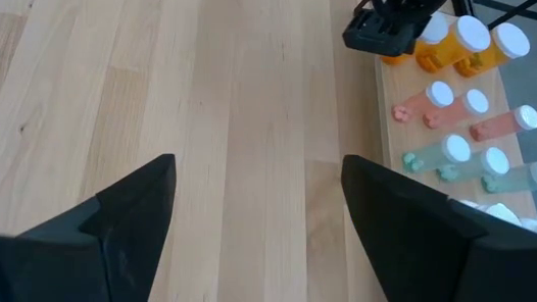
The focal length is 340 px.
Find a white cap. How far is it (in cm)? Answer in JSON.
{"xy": [471, 32], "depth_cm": 37.1}
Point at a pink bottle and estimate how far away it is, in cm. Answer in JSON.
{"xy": [469, 106], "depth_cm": 34.2}
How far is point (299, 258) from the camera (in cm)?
34.6
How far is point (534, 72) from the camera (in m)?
1.877
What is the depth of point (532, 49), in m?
1.945
